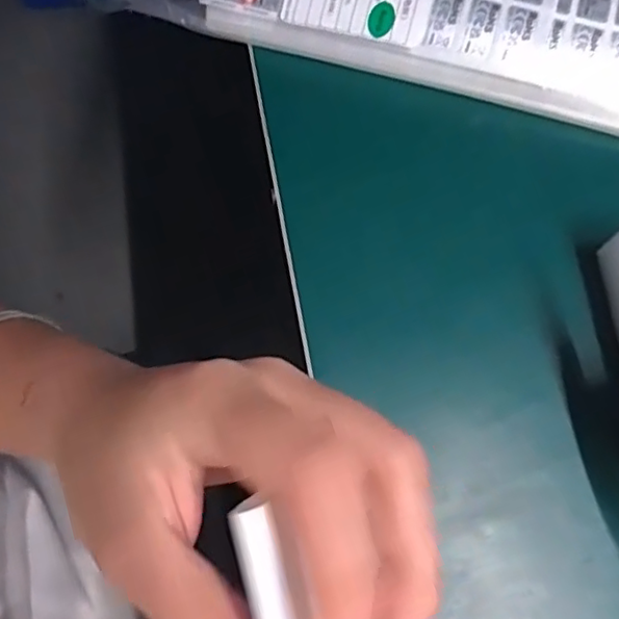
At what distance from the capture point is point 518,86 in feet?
1.07

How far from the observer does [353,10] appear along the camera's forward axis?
0.32 metres

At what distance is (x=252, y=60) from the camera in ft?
1.14

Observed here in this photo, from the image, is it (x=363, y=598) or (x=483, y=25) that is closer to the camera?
(x=363, y=598)

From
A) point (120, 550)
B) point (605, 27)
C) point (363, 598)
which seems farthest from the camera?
point (605, 27)

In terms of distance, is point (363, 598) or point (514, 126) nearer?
point (363, 598)

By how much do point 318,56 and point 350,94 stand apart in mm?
27

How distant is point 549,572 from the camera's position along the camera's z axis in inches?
10.23

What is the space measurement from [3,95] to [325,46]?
166.6 cm

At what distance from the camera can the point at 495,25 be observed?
0.32m

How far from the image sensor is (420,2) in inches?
12.62

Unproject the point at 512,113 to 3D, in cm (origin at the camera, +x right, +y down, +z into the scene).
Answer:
(10.7, -10.5, 33.0)

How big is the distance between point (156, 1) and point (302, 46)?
9.1 cm

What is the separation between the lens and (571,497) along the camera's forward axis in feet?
0.89

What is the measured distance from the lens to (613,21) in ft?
1.04

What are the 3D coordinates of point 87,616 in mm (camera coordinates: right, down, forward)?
(-115, 157, 321)

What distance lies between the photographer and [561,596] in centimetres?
25.8

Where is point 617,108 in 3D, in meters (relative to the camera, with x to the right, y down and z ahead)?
(0.158, -0.104, 0.324)

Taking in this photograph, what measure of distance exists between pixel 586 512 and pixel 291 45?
0.27m

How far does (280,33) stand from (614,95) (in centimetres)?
17.8

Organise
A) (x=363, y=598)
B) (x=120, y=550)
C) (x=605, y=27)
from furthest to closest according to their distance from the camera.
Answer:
(x=605, y=27) > (x=120, y=550) > (x=363, y=598)

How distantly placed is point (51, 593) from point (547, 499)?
0.785 ft

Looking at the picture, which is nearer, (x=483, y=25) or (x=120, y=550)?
(x=120, y=550)
